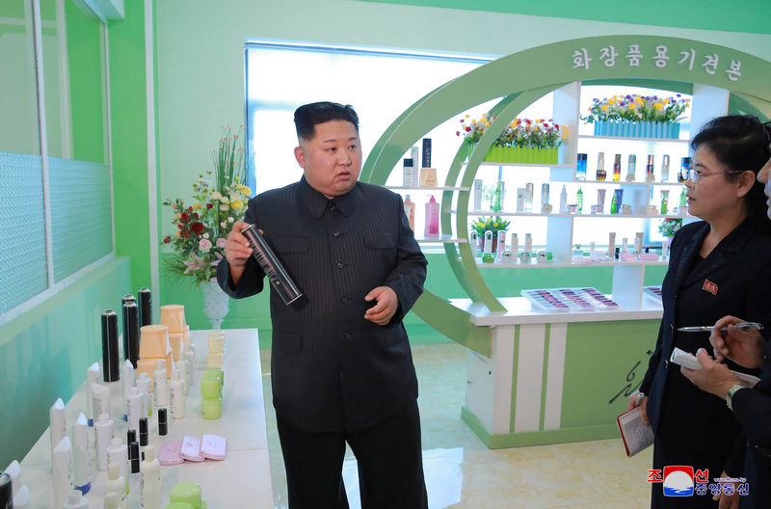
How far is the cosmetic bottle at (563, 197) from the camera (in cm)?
366.8
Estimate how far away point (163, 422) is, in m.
1.66
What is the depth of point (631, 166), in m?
3.79
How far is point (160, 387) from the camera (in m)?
1.77
